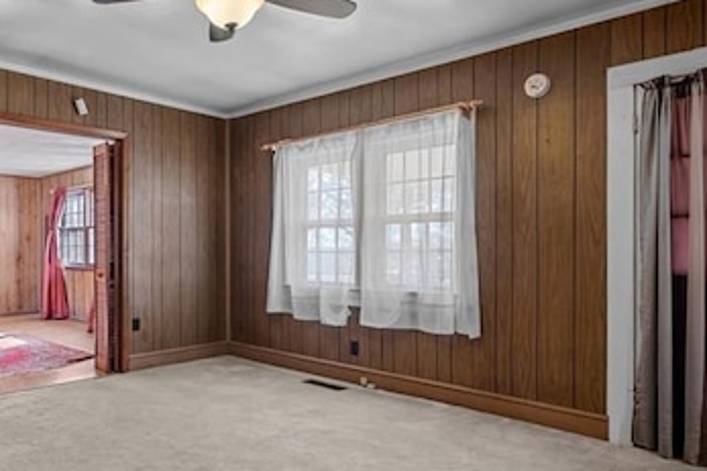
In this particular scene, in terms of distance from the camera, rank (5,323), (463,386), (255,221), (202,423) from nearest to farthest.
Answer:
(202,423) → (463,386) → (255,221) → (5,323)

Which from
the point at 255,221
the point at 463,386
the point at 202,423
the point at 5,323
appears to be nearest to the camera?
the point at 202,423

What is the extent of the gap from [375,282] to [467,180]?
102 centimetres

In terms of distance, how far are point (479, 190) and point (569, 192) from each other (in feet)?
1.88

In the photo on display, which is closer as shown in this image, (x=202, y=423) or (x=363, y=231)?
(x=202, y=423)

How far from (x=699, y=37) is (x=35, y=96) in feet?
14.1

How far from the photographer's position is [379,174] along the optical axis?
4.59 m

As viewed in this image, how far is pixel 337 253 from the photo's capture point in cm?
487

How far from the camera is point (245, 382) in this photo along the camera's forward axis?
4577 millimetres

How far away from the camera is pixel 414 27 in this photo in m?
3.85

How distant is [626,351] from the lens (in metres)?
3.59

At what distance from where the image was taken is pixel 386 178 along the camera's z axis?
15.0 feet

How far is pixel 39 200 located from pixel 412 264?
290 inches

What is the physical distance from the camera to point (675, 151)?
11.5ft

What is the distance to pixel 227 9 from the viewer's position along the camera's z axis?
8.33 ft

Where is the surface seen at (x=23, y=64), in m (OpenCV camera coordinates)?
(-2.50, -1.31, 4.06)

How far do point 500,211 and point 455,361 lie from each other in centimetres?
109

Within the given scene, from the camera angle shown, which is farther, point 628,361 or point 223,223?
point 223,223

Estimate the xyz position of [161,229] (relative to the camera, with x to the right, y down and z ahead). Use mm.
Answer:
(-1809, -59, 5193)

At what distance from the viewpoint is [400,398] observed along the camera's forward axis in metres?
4.33

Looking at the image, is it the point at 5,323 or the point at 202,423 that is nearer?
the point at 202,423

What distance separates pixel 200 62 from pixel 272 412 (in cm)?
261

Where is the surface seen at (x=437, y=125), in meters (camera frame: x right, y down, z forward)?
(0.55, -0.77, 4.32)
